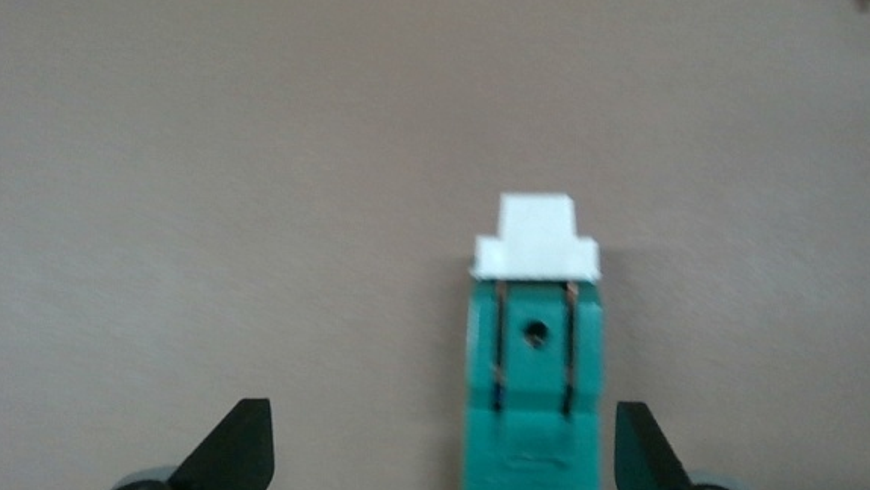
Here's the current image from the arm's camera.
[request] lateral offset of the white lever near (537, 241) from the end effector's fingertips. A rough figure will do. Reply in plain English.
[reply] 1 in to the right, approximately.
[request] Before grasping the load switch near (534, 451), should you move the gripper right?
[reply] Yep
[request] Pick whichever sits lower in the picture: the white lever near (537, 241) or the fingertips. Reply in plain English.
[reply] In the picture, the fingertips appear lower than the white lever near (537, 241).
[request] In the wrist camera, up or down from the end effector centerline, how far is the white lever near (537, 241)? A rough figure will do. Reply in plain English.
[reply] I'd say 2 in up.
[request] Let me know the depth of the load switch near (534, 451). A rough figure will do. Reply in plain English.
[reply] 7 in, roughly.
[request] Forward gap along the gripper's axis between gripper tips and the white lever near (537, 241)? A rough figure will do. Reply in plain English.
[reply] The white lever near (537, 241): 1 in.
